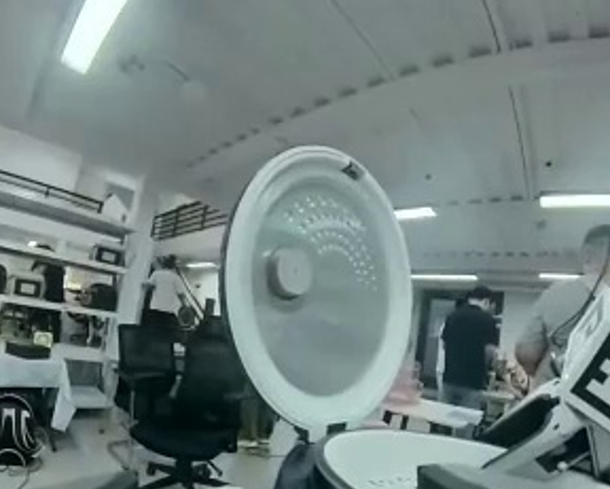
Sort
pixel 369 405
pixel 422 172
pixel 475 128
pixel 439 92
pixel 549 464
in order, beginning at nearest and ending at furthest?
pixel 549 464 → pixel 369 405 → pixel 439 92 → pixel 475 128 → pixel 422 172

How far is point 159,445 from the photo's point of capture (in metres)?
1.309

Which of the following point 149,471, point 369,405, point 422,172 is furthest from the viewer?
point 422,172

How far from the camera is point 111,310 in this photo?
278.7 centimetres

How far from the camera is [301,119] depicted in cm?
281.8

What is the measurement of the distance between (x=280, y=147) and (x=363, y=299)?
120.99 inches

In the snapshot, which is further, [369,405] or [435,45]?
[435,45]

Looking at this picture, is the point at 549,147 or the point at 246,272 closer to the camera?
the point at 246,272

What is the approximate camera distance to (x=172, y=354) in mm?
2301

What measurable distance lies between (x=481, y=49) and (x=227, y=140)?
7.880 ft

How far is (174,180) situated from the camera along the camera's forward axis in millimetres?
3807

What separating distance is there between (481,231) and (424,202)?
119.0 cm

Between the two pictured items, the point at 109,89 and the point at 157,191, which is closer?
the point at 109,89

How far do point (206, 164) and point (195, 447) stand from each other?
3.124 m

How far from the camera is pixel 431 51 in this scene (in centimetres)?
194.1

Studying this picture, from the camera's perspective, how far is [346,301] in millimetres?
325

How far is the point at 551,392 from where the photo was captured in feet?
0.783

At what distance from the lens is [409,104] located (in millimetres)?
2438

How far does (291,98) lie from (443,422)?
257.4 cm

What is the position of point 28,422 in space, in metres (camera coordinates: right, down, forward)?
(-1.681, 0.988, 1.321)

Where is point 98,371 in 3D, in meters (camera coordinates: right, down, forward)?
(-2.272, 1.306, 2.883)

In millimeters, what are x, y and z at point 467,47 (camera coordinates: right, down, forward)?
(1004, -1272, 1837)

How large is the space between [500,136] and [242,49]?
2.115 meters
